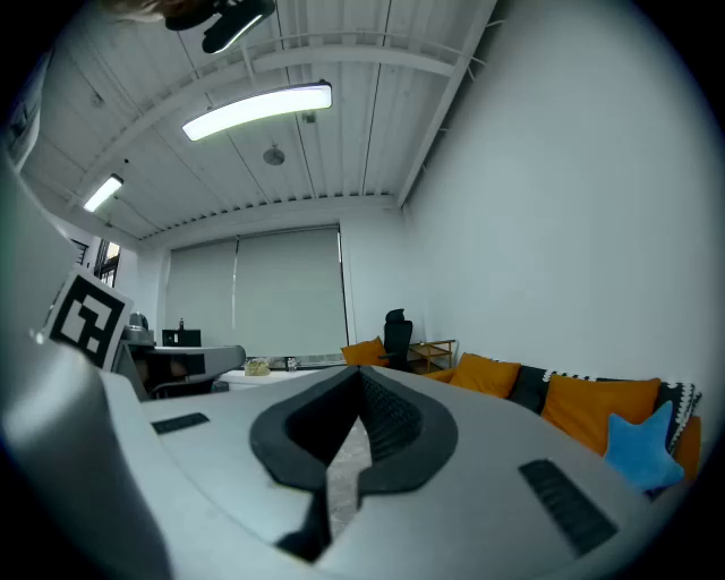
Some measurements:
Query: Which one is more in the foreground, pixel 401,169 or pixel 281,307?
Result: pixel 401,169
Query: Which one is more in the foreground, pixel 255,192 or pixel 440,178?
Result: pixel 440,178
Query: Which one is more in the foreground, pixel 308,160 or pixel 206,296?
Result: pixel 308,160
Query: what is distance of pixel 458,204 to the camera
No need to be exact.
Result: roughly 1.3 meters
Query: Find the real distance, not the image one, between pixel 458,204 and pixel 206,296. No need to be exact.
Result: roughly 3.7 meters
